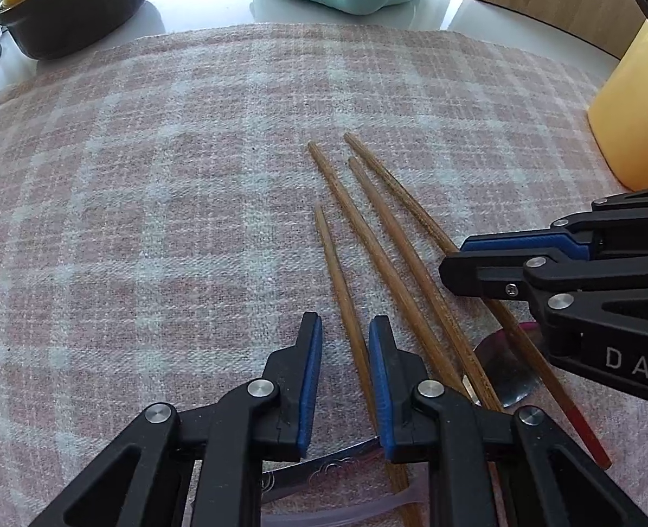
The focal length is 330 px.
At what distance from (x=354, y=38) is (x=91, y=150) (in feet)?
0.617

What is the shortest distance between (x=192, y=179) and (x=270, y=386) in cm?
10.8

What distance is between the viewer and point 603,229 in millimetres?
94

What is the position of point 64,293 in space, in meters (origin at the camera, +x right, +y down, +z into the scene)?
(-0.121, 0.016, 0.121)

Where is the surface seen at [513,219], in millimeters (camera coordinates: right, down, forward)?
(100, -22, 156)

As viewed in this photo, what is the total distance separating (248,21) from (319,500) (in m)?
0.296

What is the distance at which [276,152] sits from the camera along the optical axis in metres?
0.155

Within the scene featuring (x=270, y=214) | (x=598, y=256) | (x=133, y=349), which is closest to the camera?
(x=598, y=256)

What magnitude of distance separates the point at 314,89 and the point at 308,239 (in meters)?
0.096

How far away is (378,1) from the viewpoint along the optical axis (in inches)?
7.07

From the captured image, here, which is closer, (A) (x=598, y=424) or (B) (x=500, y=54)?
(A) (x=598, y=424)

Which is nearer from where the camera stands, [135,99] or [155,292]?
[155,292]

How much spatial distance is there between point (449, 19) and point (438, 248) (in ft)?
0.809

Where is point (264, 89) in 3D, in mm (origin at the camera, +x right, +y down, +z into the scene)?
(-35, -98, 170)

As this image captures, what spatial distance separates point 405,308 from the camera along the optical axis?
5.25 inches

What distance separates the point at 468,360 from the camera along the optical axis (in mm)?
124

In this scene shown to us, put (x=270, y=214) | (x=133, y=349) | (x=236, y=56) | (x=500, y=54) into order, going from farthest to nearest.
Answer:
(x=500, y=54), (x=236, y=56), (x=270, y=214), (x=133, y=349)

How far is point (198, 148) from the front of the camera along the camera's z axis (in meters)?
0.153

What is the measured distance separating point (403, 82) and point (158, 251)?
17.1cm

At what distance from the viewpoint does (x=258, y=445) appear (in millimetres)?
68

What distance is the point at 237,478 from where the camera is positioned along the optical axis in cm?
5.2

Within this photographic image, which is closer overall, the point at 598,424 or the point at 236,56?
the point at 598,424

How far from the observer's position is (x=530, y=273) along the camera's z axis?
8.8cm
